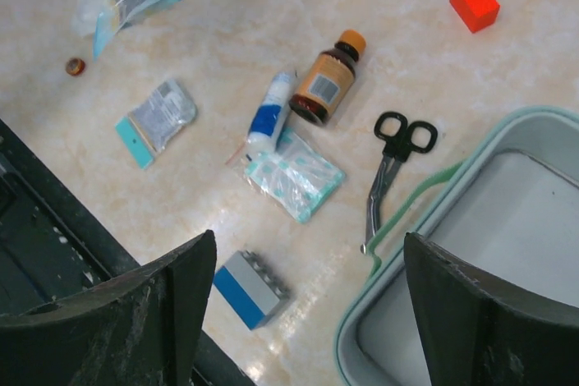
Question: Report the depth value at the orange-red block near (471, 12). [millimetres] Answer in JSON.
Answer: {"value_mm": 358}

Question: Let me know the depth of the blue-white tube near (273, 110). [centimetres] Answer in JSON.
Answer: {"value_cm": 36.2}

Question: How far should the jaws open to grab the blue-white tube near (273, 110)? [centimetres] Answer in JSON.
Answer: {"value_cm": 2.9}

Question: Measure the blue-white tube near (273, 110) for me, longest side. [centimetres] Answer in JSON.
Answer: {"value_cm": 9.8}

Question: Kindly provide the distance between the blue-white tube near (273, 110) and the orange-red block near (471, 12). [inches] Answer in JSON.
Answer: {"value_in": 8.8}

